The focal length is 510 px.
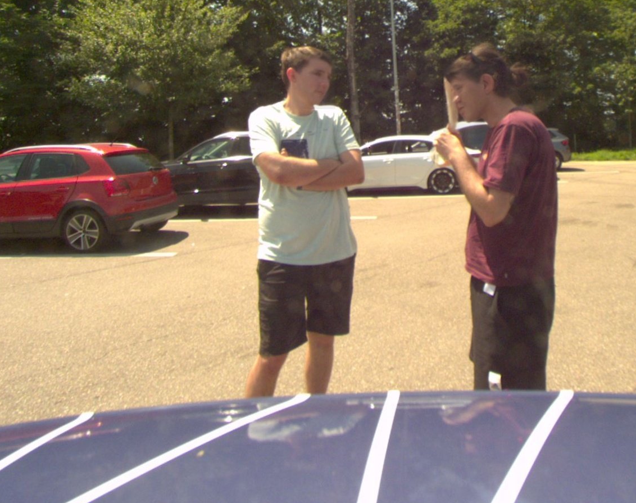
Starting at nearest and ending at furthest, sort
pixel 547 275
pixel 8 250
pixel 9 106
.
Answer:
pixel 547 275 → pixel 8 250 → pixel 9 106

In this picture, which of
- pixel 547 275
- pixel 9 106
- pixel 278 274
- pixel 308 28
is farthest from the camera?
pixel 308 28

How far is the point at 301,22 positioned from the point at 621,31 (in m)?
15.7

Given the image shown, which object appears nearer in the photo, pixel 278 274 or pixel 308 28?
pixel 278 274

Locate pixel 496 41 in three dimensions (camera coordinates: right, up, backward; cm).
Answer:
(1107, 1267, -2842)

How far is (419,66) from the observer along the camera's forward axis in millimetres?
25874

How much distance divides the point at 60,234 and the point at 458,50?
21.0 meters

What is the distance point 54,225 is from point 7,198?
31.1 inches

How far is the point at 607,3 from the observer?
82.5 ft

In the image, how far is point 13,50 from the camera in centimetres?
2105

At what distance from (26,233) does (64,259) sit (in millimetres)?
649

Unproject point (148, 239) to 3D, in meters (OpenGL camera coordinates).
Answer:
(-2.60, 0.26, -8.86)

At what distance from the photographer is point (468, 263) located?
1.64 m

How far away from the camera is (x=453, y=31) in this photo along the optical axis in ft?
77.4

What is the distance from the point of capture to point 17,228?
7.69m

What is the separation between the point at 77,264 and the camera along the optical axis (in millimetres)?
7525

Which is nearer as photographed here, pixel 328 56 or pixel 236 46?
pixel 236 46

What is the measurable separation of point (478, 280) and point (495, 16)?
2978 centimetres

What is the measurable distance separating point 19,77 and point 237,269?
23.6 meters

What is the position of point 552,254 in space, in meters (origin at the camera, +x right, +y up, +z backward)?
(0.83, -0.02, -1.74)

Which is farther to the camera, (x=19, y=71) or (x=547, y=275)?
(x=19, y=71)

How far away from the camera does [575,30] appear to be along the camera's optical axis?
85.5ft

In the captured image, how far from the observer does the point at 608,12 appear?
26.3 m
